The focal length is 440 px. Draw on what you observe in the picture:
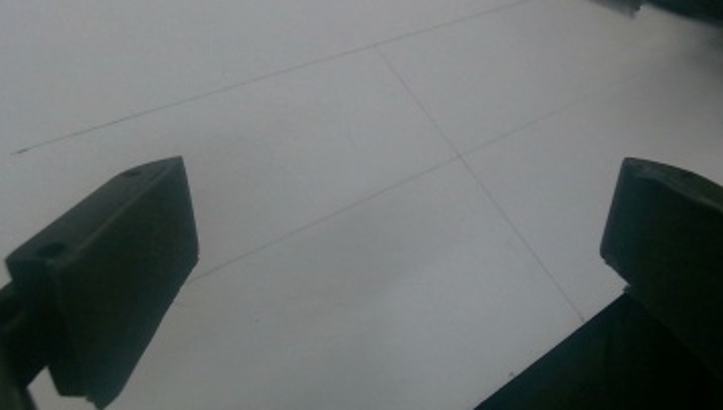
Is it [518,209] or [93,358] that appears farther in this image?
[518,209]

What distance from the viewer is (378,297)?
200 mm

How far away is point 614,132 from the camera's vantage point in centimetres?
28.0

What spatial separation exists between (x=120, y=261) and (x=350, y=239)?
14.8 centimetres

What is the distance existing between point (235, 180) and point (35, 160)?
8.8cm

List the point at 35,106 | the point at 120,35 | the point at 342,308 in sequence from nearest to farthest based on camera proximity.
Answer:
the point at 342,308 < the point at 35,106 < the point at 120,35

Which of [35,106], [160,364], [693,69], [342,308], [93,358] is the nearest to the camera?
[93,358]

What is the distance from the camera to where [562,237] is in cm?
23.4

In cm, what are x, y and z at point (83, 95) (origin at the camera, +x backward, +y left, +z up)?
(-22.3, 13.9, 5.5)

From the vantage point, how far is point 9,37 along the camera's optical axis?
0.23 m

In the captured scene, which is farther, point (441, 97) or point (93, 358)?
point (441, 97)

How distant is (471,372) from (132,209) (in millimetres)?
165

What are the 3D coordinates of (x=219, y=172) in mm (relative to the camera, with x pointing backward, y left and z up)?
(-216, 69, 16)

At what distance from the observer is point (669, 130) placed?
0.29m

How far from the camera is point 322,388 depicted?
0.581 ft

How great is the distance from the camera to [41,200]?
194 millimetres

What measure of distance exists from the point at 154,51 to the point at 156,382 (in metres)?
0.17

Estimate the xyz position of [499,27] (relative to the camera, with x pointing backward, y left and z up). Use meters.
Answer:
(-0.309, -0.098, 0.125)

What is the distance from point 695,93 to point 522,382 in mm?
264

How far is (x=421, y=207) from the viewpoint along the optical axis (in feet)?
0.75

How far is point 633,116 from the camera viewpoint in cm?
29.0

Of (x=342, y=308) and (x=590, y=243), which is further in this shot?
(x=590, y=243)

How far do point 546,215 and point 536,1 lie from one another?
7.40 inches
